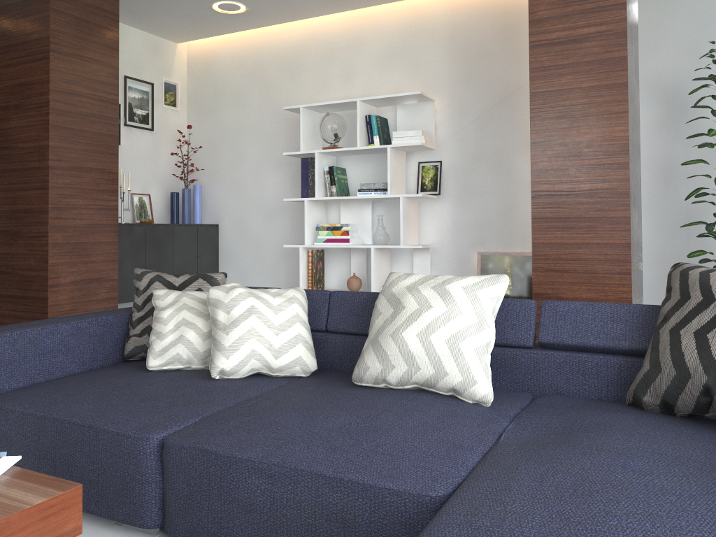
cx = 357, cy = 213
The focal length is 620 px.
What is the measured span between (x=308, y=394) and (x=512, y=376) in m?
0.70

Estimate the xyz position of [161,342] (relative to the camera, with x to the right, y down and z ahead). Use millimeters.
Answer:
(-750, 496, 2362)

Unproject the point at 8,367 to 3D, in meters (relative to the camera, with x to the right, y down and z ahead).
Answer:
(-1.24, 0.55, 2.19)

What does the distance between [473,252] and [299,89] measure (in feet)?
6.51

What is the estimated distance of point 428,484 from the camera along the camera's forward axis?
53.7 inches

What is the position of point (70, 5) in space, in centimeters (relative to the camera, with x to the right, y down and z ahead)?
(-191, -138, 410)

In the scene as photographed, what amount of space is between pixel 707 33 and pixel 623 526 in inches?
136

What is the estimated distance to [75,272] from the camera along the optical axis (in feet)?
13.4

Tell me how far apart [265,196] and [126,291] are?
4.51 ft

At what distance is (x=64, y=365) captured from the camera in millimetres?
2391

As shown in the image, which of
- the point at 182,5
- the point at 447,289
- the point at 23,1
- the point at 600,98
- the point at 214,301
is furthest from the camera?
the point at 182,5

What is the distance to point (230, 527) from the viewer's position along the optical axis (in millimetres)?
1556

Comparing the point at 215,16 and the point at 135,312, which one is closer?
the point at 135,312

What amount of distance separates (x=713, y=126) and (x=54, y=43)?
4111 millimetres

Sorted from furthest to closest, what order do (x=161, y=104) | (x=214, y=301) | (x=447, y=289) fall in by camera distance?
(x=161, y=104) > (x=214, y=301) > (x=447, y=289)

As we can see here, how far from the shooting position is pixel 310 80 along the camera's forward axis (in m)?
5.07

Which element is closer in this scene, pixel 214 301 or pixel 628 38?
pixel 214 301

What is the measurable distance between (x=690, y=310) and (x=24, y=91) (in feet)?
13.3

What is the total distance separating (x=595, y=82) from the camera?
296 cm

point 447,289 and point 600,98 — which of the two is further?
point 600,98

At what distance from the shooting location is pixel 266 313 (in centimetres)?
234

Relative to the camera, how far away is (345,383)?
2.15 m

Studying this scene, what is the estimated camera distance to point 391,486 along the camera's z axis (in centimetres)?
136
